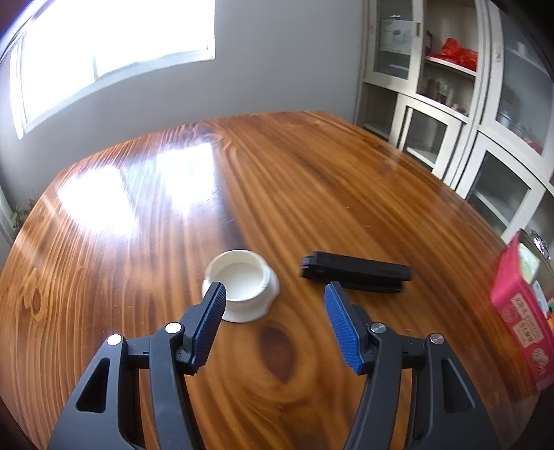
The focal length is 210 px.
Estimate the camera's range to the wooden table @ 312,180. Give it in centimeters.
31.4 cm.

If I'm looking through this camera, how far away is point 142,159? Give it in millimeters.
388 mm.

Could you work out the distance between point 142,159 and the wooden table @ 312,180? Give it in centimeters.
36.6 cm.

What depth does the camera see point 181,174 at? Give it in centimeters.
32.7 cm.

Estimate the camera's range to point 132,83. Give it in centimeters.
70.8 cm.

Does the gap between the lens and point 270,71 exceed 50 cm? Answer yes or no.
Yes.

